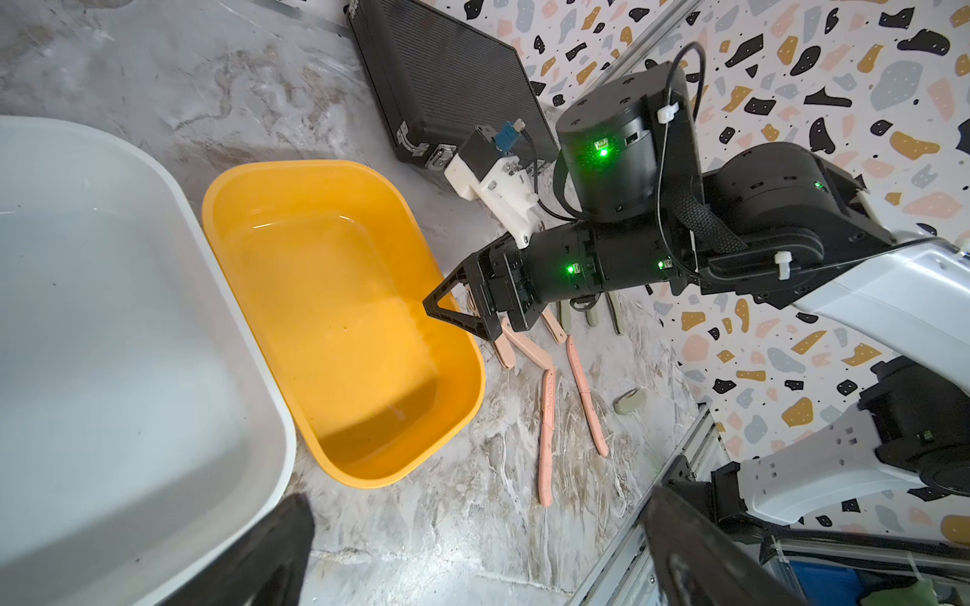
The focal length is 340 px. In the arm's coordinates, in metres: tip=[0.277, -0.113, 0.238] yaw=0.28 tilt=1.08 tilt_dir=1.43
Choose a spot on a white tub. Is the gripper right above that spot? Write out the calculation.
White tub: at (79, 315)
Going straight down, the gripper lands at: (298, 502)
Gap right in the image: about -0.153 m
Gap up in the image: about 0.102 m
Image right, in the arm's axes = (cos(yaw), sin(yaw)) = (cos(0.28), sin(0.28)) = (0.961, 0.276)
Image up, in the arm's axes = (-sin(yaw), cos(yaw)) = (-0.276, 0.961)
Move = gap right * image right + gap up * image up = -0.153 * (0.961, 0.276) + 0.102 * (-0.276, 0.961) = (-0.175, 0.056) m
New position = tip + move = (0.277, -0.113) + (-0.175, 0.056) = (0.102, -0.057) m
Distance to move = sqrt((-0.175)^2 + 0.056^2) = 0.184 m
Lined up (within 0.02 m)? 0.184 >= 0.02, so no
